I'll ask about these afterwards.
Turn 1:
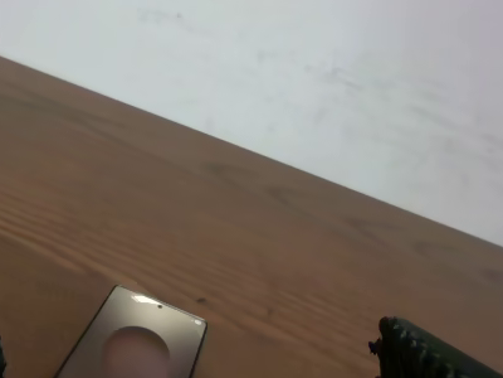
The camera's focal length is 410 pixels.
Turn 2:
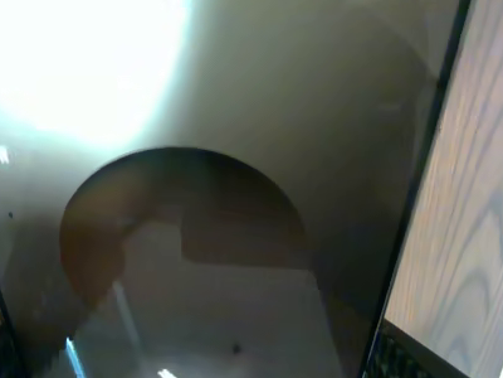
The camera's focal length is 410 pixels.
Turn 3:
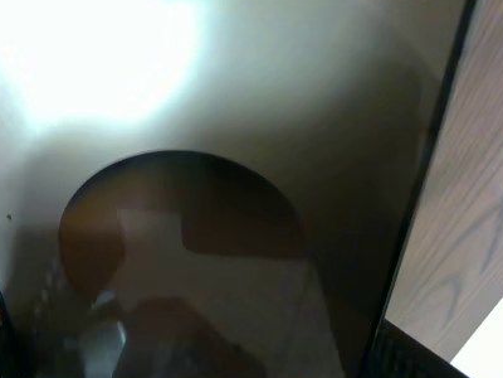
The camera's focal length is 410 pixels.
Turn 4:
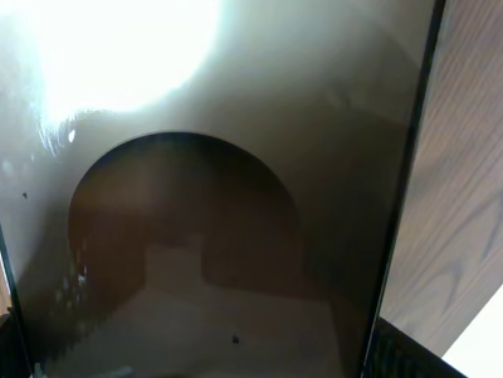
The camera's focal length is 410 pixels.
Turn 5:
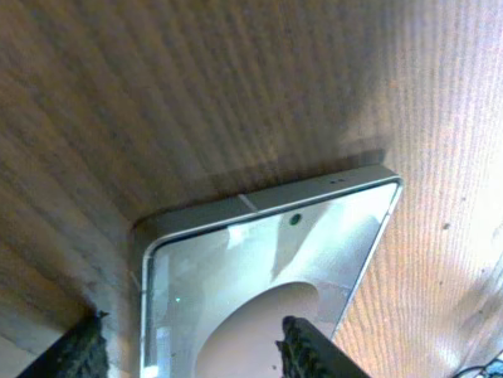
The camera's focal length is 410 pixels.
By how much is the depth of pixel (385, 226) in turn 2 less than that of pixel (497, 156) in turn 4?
27 centimeters
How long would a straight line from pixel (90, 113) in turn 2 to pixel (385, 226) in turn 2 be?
approx. 5 centimeters
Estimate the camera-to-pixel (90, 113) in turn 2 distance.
approx. 6 centimeters
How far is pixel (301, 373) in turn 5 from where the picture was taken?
approx. 8 centimeters
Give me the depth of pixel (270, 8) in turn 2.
approx. 6 centimeters
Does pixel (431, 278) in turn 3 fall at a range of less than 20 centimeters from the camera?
no
